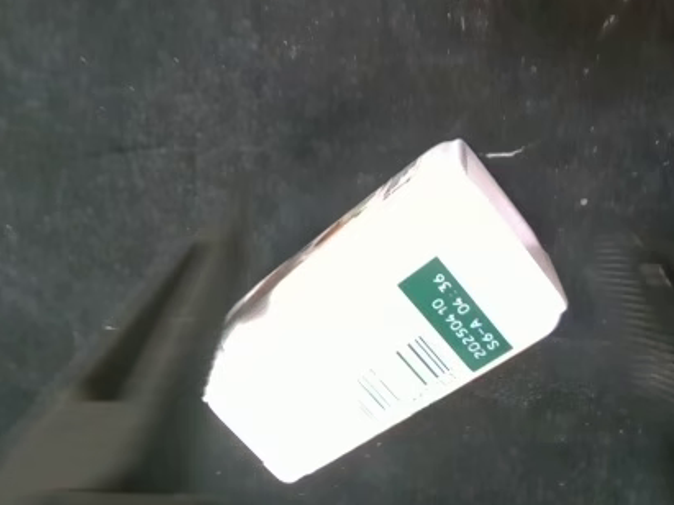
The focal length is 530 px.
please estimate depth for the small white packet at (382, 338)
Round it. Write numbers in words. eleven centimetres
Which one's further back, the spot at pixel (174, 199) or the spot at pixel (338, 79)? the spot at pixel (174, 199)
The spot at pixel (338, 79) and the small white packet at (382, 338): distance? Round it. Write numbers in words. seven centimetres
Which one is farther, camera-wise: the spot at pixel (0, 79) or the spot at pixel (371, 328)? the spot at pixel (0, 79)
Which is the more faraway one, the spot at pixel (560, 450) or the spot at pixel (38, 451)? the spot at pixel (560, 450)
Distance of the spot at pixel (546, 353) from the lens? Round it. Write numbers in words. fourteen centimetres
